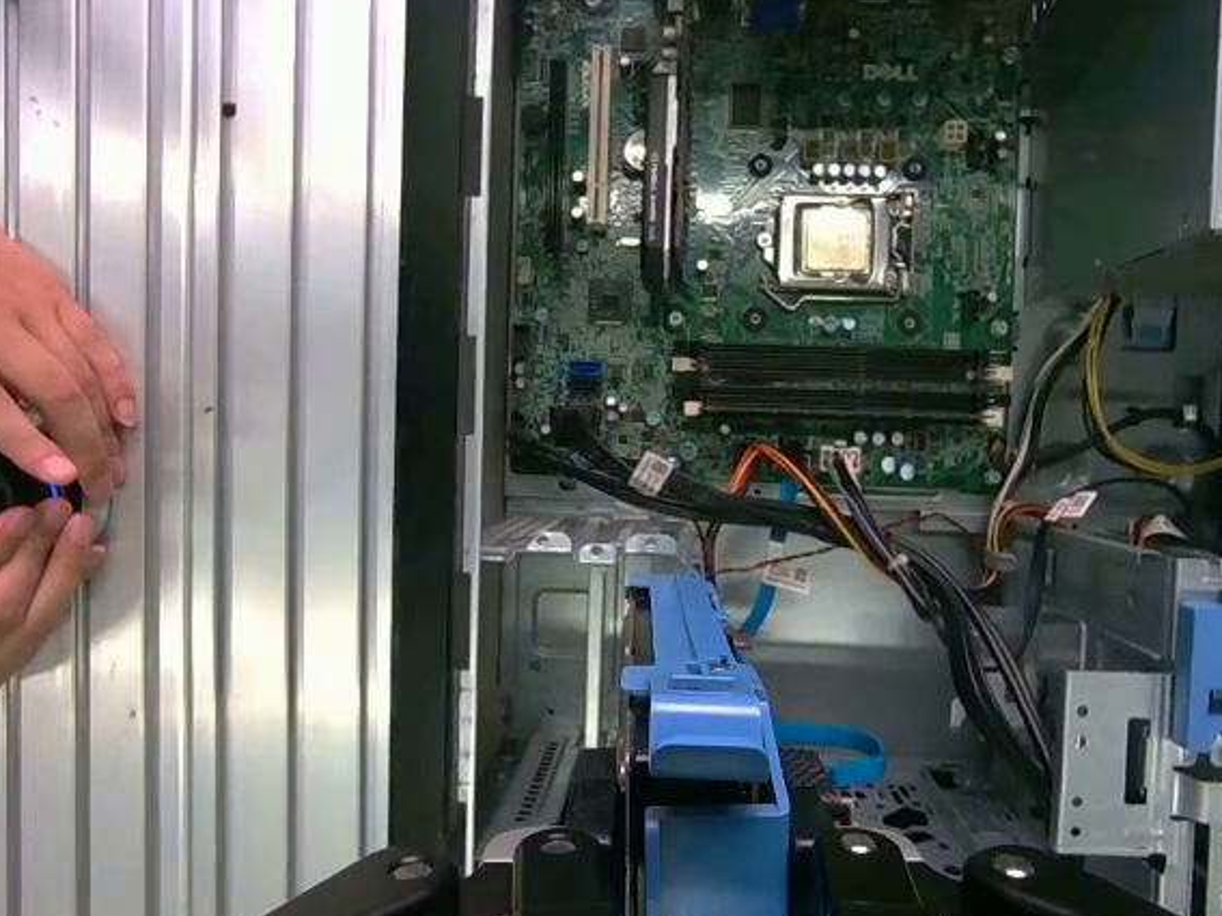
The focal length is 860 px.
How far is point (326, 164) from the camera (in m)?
0.453
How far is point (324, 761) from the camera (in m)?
0.460
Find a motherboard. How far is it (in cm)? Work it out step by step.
Location: (768, 188)
Edges: (517, 201), (1016, 232)
Size in the image = √((1016 - 517)² + (232 - 201)²) = 500 px
Real size ≈ 24.8 cm
Distance from the camera = focal length · real size / size in the image = 860 · 24.8 / 500 = 42.7 cm
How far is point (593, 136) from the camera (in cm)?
41.9
